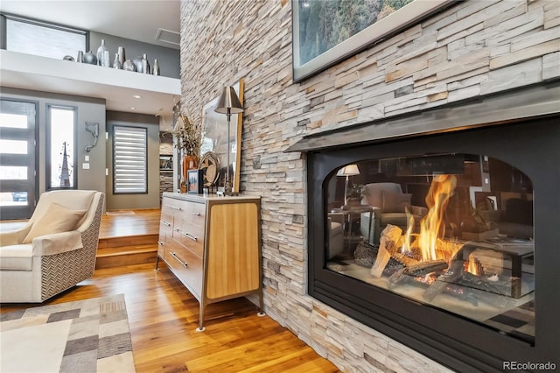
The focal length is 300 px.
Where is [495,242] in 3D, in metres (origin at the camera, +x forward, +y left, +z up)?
(1.01, -0.73, -0.19)

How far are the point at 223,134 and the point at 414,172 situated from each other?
197cm

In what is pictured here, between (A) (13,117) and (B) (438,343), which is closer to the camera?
(B) (438,343)

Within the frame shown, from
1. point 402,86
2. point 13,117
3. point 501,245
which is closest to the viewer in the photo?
point 501,245

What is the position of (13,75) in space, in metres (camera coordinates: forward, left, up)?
(4.94, 4.42, 1.84)

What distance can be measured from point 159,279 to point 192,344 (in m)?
1.45

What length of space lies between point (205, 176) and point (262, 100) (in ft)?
3.37

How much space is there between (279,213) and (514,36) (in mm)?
1491

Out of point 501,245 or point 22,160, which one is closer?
point 501,245

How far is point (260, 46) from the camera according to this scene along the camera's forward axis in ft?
7.50

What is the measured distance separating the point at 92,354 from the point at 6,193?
18.8 feet

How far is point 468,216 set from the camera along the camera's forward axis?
109 cm

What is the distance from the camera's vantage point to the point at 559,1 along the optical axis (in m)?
0.82

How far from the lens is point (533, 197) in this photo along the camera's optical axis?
889 mm

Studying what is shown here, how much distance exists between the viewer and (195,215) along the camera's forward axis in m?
2.21

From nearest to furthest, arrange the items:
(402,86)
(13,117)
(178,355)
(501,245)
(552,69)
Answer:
(552,69) → (501,245) → (402,86) → (178,355) → (13,117)

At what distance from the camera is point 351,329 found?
1462mm

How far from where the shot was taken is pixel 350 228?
1597 mm

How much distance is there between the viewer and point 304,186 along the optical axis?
1804 millimetres

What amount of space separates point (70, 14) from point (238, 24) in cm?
493

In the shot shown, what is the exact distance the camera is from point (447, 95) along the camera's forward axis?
1074 millimetres

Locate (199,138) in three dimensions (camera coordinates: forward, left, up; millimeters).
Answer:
(3568, 970, 571)

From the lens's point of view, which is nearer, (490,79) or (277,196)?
(490,79)
